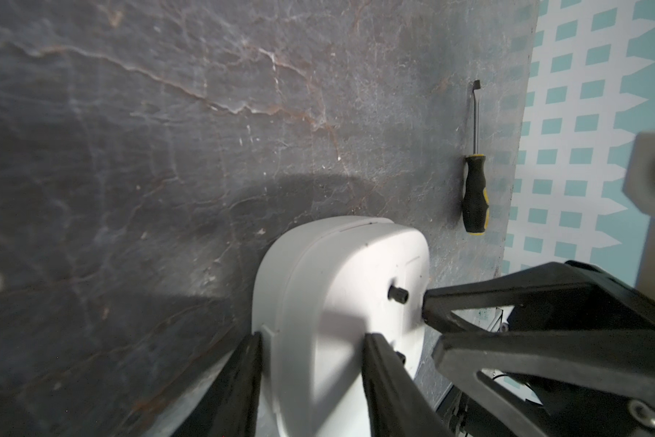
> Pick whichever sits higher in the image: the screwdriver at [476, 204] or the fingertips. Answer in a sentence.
The screwdriver at [476, 204] is higher in the image.
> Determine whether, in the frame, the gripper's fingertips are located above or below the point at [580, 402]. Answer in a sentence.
In the frame, the gripper's fingertips are above the point at [580, 402].
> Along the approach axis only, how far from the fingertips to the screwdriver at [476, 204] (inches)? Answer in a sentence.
In the gripper's forward direction, the gap from the tips to the screwdriver at [476, 204] measures 7 in.
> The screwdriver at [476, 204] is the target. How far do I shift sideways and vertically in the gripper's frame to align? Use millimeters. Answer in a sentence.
Aligning the claw with the screwdriver at [476, 204] in the tool frame takes 184 mm right and 25 mm down.
